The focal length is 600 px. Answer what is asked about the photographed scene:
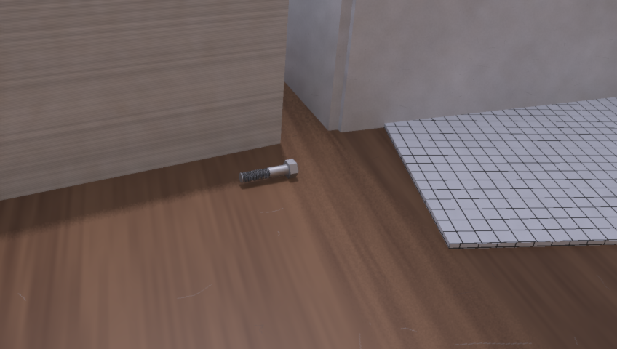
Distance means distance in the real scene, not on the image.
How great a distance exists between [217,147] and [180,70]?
46mm

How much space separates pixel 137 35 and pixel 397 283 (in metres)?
0.144

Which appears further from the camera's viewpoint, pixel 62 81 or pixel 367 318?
pixel 62 81

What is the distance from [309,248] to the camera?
0.240 metres

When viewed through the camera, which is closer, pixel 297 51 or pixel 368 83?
pixel 368 83

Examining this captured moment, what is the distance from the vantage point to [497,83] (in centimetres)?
35.4

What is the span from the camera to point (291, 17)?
35.9cm

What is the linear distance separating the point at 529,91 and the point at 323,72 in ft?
0.438

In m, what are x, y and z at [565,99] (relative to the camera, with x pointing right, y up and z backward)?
(0.164, 0.047, -0.383)

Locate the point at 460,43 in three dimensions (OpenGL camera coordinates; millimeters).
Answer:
(83, 72, -329)

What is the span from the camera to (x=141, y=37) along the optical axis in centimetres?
24.8

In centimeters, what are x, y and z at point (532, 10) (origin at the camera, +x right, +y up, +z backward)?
(12.5, 9.2, -33.6)

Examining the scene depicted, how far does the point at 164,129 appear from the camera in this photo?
0.900 feet

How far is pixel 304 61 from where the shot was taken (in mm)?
349

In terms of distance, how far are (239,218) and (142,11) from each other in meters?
0.093

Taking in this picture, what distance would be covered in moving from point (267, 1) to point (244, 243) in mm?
110

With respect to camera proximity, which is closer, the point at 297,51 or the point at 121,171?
the point at 121,171

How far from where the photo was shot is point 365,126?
0.333 metres

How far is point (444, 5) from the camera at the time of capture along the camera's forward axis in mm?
313

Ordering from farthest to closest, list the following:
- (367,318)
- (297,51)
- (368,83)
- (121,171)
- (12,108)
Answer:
(297,51), (368,83), (121,171), (12,108), (367,318)

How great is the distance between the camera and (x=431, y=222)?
0.859 feet

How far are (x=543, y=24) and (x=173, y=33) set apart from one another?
0.213 meters

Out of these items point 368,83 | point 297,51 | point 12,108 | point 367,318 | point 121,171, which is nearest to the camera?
point 367,318
